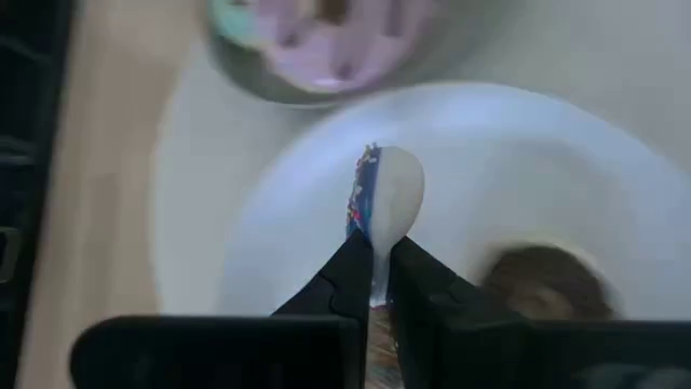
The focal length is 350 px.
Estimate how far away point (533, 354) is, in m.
0.036
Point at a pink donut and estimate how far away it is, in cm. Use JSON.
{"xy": [339, 42], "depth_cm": 15.9}
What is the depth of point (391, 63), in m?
0.158
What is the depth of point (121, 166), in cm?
26.2
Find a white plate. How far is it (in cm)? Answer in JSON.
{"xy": [541, 174], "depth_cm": 13.9}
